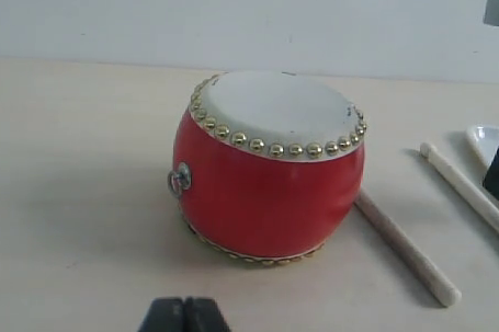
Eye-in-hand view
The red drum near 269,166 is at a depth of 34.1cm.
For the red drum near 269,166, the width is 13.4cm.
